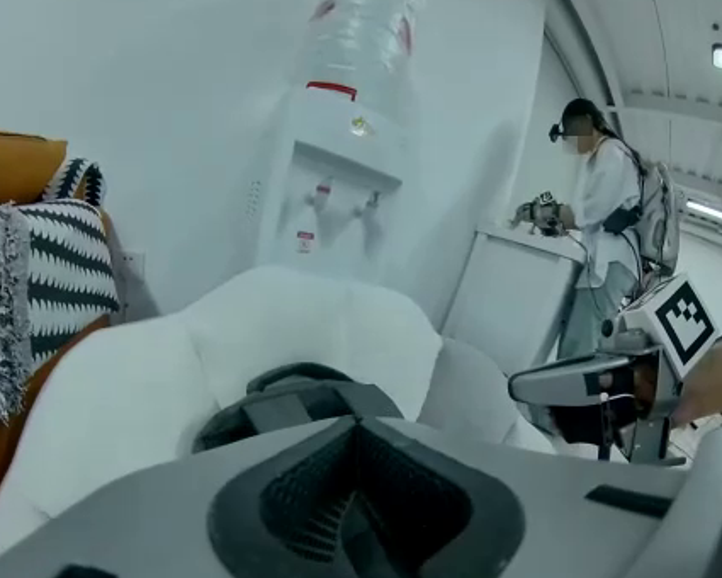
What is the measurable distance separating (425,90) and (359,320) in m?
0.931

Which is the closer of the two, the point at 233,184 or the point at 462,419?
the point at 462,419

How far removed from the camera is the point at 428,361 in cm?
49.9

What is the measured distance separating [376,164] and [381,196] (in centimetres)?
7.1

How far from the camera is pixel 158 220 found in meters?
0.572

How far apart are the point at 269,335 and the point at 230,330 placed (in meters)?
0.054

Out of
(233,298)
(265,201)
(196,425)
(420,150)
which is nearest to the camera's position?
(196,425)

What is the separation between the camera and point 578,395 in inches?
6.05

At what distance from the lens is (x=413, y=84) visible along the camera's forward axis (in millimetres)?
788

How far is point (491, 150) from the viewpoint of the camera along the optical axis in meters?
1.099

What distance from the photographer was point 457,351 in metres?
0.528

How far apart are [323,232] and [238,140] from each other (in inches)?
15.70

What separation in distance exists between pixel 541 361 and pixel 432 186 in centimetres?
94.9

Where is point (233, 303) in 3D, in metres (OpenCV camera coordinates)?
(-0.176, 0.019, 0.330)

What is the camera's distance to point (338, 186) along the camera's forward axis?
1.577ft

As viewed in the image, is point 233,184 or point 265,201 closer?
point 265,201

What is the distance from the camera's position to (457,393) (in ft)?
1.580

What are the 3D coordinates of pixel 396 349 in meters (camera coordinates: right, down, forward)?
(0.065, 0.111, 0.457)

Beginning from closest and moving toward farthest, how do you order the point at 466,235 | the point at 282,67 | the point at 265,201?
the point at 265,201 < the point at 282,67 < the point at 466,235

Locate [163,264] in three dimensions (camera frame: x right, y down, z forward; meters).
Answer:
(-0.556, -0.072, 0.615)

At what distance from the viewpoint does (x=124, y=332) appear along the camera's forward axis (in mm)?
227

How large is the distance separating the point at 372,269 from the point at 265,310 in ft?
1.025

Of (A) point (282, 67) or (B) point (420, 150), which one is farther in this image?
(B) point (420, 150)
